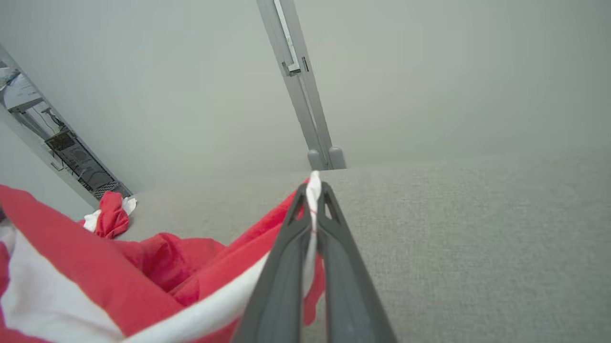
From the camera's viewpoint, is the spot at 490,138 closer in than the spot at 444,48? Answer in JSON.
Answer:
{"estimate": false}
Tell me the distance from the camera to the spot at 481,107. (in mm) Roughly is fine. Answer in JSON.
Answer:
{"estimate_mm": 535}
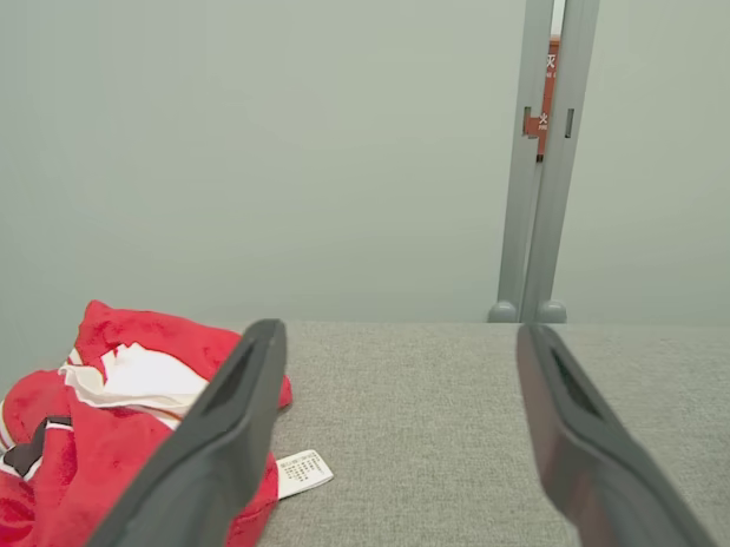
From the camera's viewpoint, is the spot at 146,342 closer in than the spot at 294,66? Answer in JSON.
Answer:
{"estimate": true}
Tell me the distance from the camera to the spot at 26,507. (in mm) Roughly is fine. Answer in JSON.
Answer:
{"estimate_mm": 246}
